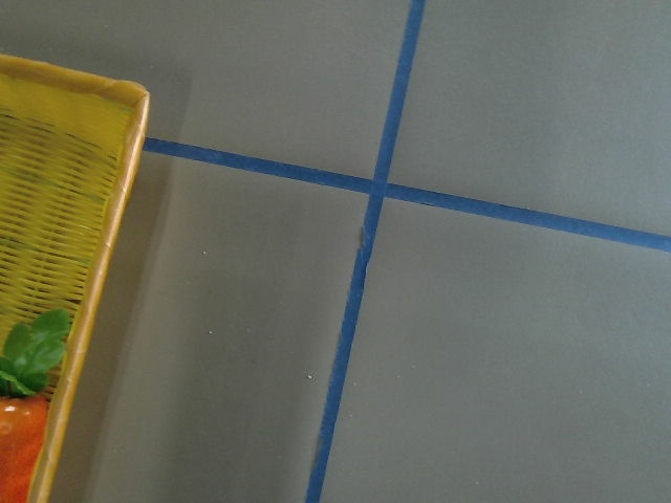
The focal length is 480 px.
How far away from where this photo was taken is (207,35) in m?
0.35

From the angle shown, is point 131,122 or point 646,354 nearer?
point 131,122

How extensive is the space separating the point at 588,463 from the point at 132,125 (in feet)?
1.23

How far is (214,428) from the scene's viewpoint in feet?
1.14

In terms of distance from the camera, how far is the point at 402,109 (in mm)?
346

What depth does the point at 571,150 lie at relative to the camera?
33.9cm

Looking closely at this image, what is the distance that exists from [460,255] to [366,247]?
0.219ft

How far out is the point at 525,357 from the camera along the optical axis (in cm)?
33.8

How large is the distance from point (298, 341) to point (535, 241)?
0.18 meters

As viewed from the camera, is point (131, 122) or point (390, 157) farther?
point (390, 157)

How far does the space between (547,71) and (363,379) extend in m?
0.25

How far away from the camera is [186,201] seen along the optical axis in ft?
1.15

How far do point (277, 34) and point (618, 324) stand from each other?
1.039ft

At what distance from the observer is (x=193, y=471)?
0.35 metres

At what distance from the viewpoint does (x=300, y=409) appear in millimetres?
346

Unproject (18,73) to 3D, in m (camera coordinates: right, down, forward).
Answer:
(-0.194, -0.108, 0.294)

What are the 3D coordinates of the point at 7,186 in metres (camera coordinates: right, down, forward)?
(-0.238, -0.046, 0.349)

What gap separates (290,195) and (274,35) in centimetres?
11.7

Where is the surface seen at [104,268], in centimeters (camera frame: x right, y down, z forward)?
(-13.8, 1.1, 28.9)

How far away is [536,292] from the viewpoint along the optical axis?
0.34 metres
